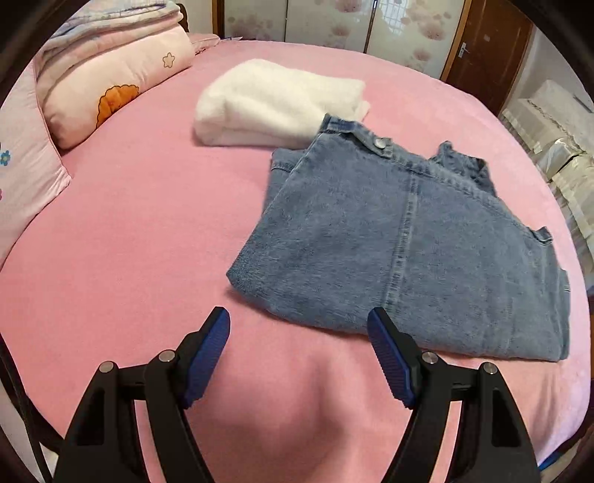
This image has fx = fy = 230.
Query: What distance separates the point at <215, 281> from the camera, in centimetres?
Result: 20.7 centimetres
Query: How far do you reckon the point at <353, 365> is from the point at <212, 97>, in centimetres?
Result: 40.3 centimetres
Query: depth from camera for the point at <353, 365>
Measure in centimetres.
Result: 17.6 centimetres
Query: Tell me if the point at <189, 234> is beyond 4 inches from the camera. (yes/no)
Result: yes
